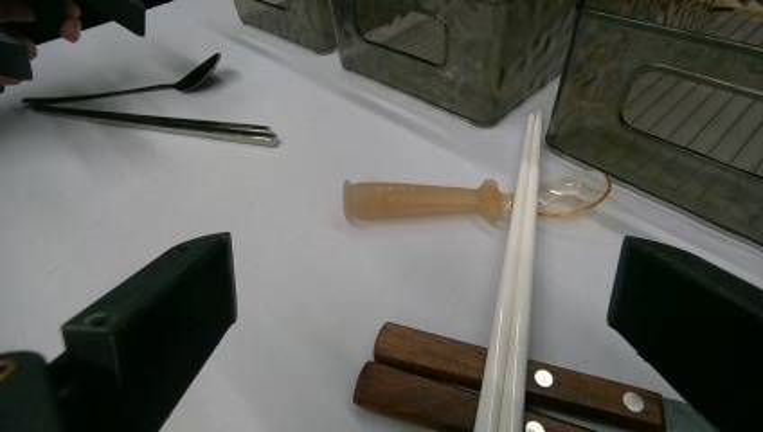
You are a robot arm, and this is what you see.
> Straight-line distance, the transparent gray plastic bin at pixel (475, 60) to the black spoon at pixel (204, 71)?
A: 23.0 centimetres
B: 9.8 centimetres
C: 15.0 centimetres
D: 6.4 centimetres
A: 23.0 centimetres
